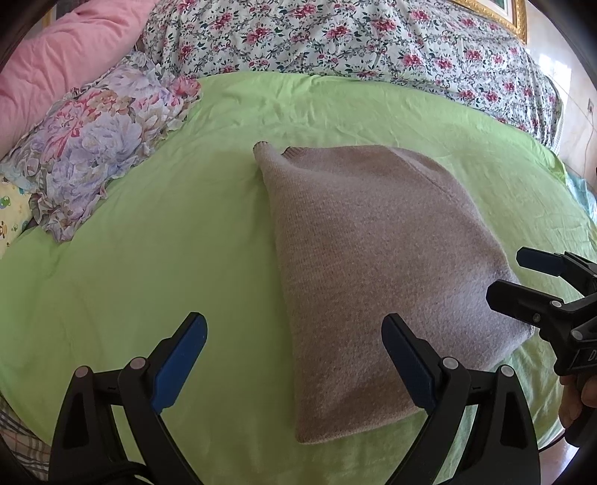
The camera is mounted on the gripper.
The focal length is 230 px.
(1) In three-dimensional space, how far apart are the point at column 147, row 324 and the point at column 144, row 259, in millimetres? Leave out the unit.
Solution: 84
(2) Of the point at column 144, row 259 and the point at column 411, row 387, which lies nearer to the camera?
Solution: point at column 411, row 387
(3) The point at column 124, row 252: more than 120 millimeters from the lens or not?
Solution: Yes
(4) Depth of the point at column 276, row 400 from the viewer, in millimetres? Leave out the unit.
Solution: 148
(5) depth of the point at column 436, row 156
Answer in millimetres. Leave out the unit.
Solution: 363
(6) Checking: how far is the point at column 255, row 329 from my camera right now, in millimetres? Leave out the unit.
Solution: 185
